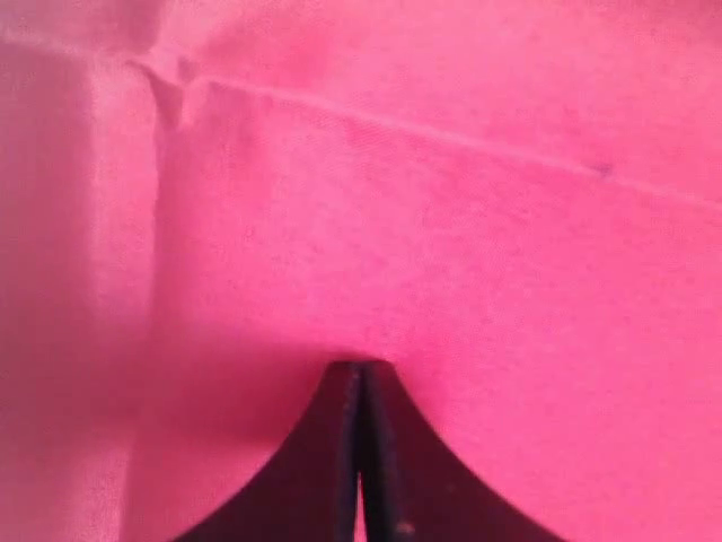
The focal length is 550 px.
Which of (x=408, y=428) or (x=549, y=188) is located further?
(x=549, y=188)

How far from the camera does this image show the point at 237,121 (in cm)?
10.4

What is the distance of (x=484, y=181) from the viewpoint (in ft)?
0.356

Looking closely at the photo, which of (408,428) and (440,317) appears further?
(440,317)

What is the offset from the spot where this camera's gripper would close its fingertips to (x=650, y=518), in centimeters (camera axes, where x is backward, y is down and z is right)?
(-0.2, 2.5, 6.2)

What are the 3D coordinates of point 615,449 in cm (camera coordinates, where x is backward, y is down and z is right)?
(-11.8, 4.3, 5.4)

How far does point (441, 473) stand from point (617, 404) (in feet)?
0.193

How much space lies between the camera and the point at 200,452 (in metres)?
0.118

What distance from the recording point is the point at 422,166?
10.8 centimetres

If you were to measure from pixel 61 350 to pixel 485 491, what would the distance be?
8.4 cm

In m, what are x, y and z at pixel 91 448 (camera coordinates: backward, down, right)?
(-0.117, 0.042, -0.055)

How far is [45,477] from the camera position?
0.382 ft

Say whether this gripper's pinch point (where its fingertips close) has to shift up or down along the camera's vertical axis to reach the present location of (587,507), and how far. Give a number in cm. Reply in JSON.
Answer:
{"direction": "down", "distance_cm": 2.2}

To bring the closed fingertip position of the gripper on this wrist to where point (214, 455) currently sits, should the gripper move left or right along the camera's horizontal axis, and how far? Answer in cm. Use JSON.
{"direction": "left", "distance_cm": 3.2}

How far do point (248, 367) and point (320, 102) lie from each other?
0.180ft

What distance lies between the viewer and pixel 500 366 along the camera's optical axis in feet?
0.377

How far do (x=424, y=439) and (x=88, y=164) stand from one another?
76mm

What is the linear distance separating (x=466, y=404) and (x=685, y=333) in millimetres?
46

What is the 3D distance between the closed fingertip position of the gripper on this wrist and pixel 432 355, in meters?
0.019

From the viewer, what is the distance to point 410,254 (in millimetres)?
111

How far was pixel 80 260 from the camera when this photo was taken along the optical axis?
10.7 cm

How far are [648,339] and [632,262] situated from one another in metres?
0.016

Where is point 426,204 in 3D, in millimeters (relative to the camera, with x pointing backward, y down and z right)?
(-109, -8, 13)

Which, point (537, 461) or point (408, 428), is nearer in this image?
point (408, 428)

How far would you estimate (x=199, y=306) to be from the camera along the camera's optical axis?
0.111 m
